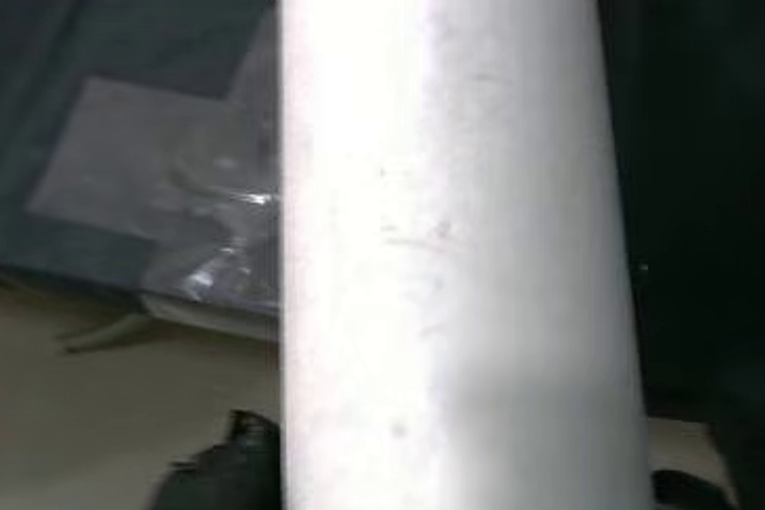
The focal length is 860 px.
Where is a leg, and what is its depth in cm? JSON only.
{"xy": [448, 375], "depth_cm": 8.2}
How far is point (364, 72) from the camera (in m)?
0.095
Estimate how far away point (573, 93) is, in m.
0.096
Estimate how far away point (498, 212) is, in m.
0.087
